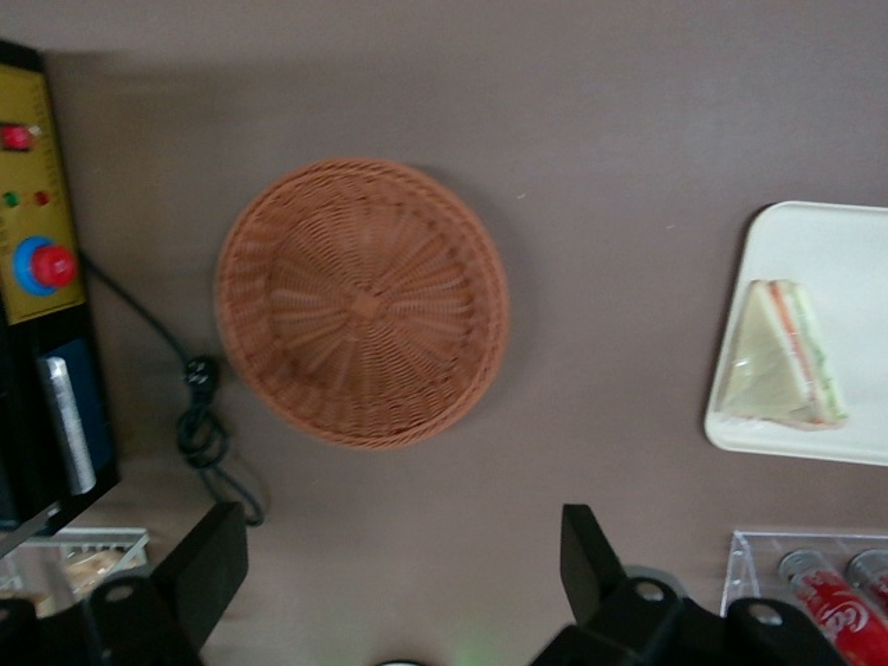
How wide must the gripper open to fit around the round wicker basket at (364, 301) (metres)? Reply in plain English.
The round wicker basket at (364, 301): about 0.292 m.
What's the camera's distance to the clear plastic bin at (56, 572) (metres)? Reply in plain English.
Looks like 0.719 m.
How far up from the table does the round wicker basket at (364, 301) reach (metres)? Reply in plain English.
I'd say 0.058 m.
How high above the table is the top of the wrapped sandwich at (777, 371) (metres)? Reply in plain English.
It reaches 0.120 m.
